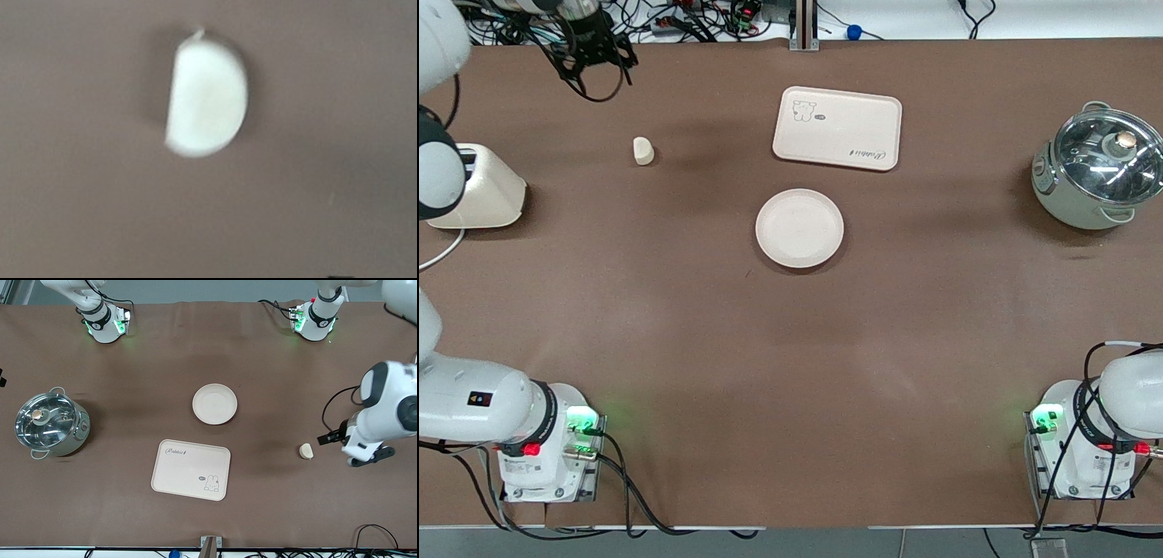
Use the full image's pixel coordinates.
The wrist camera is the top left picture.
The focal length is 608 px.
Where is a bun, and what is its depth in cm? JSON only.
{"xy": [201, 94], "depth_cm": 32.7}
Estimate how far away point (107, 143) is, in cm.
37.3
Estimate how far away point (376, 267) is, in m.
0.387
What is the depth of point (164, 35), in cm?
35.2
